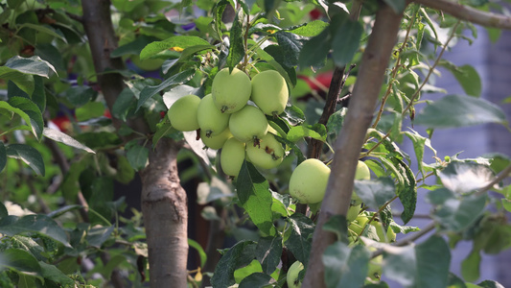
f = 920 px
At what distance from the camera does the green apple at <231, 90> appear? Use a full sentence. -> The distance between the camera and the green apple at <231, 90> comes out to 100.5 cm.
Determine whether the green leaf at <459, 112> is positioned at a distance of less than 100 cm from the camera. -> Yes
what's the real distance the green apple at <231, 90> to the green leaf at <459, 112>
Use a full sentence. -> distance from the green apple at <231, 90> to the green leaf at <459, 112> is roughly 28.2 cm
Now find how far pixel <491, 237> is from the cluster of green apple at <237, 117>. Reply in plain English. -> Straight-line distance, the cluster of green apple at <237, 117> to pixel <491, 237>: 32.7 cm.
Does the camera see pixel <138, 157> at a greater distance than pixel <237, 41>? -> Yes
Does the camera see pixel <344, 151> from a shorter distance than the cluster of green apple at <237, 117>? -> Yes
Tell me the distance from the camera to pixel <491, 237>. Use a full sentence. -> The camera sees pixel <491, 237> at a depth of 84.3 cm.
